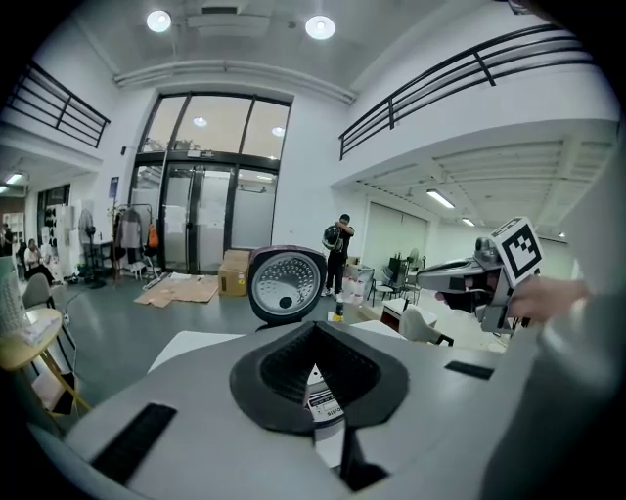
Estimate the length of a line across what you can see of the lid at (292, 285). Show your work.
Actual size ≈ 25.8 cm
Edges: (246, 285), (323, 285)
Size in the image = 323 − 246 = 77 px
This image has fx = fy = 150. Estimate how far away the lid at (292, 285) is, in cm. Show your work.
Depth = focal length × actual size / size in the image = 150 × 25.8 / 77 = 50.3 cm
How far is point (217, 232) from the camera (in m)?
2.81
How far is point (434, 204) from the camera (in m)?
3.72
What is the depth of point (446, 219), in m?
4.52
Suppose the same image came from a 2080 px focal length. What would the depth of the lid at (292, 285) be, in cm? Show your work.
Depth = focal length × actual size / size in the image = 2080 × 25.8 / 77 = 696.9 cm
